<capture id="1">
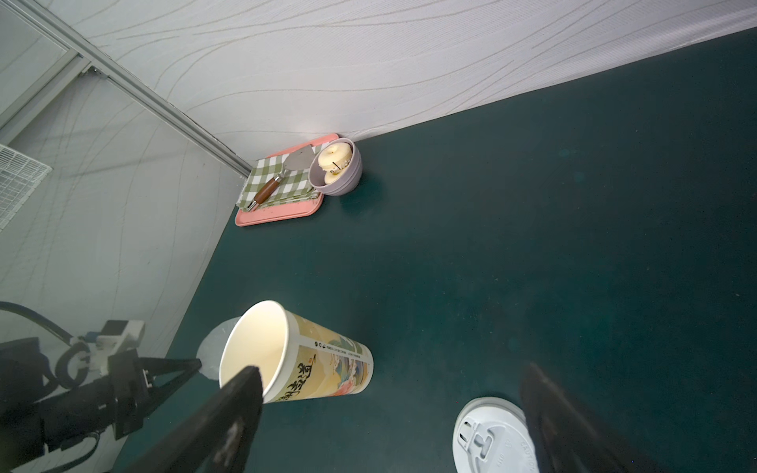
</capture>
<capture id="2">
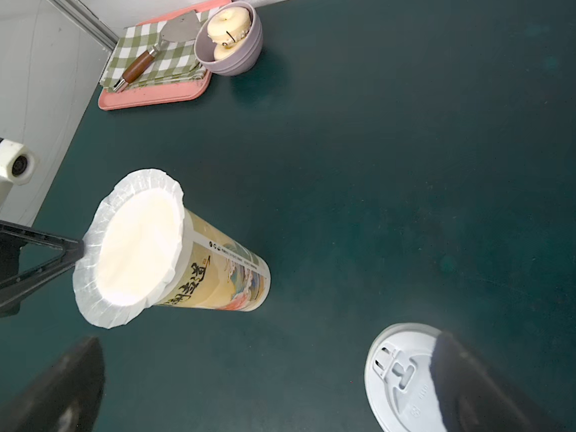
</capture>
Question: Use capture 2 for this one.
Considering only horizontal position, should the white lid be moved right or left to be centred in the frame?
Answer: Right.

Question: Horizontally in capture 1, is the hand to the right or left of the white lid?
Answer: Left.

